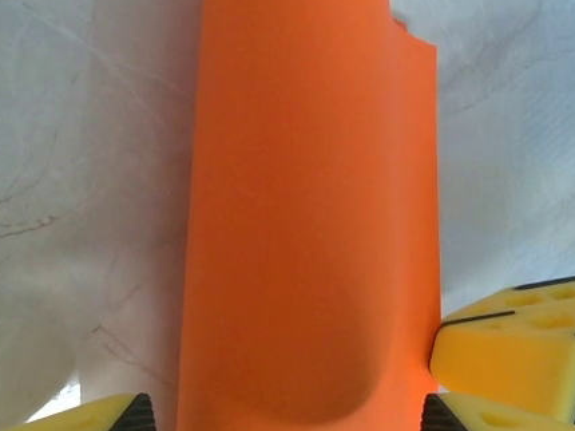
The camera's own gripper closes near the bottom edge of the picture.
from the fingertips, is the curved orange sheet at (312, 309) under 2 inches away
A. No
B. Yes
B.
